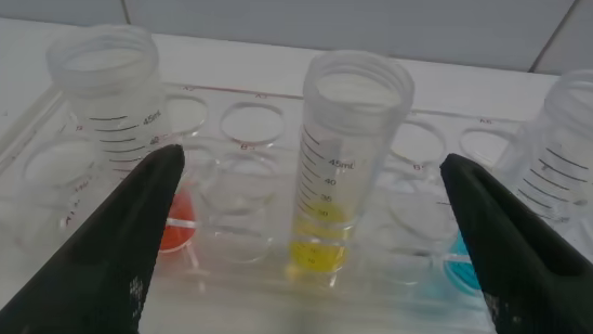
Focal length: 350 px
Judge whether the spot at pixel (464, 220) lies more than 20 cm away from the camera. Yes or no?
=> no
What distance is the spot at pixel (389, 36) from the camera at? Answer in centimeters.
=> Roughly 33.8 cm.
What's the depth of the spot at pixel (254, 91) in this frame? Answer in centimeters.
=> About 30.4 cm.
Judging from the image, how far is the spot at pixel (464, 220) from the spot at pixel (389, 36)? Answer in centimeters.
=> That's roughly 27.2 cm.
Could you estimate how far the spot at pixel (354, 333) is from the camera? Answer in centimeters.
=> 17.1 cm from the camera.
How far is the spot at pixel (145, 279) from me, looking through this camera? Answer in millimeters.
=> 89 mm.
